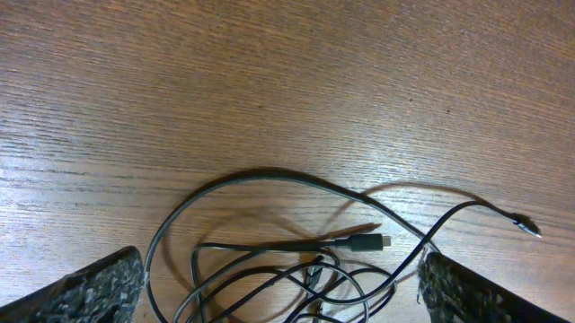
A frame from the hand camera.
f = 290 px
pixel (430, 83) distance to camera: 16.6 cm
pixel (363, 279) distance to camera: 24.9 cm
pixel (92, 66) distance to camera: 13.3 cm
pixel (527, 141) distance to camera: 20.0 cm
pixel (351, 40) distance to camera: 14.6 cm
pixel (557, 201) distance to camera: 23.9 cm
